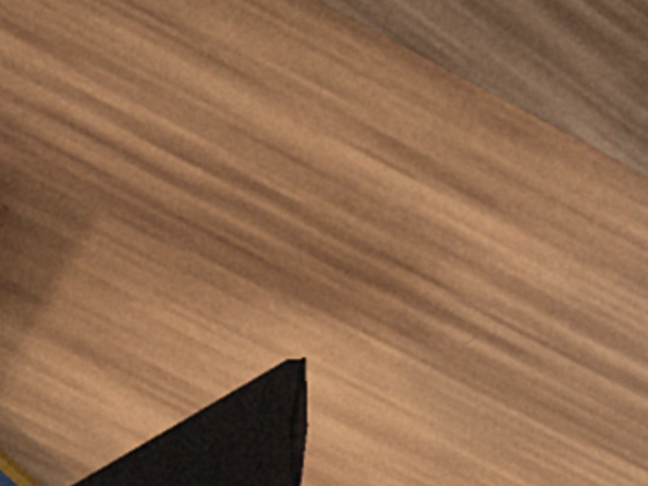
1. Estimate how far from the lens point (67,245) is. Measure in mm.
172 millimeters
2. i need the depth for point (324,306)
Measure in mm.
173 millimeters
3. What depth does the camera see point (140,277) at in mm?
173 millimeters
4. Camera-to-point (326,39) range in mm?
160 millimeters
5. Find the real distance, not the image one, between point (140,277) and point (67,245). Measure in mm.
21 millimeters
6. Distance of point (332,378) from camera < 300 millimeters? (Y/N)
Y
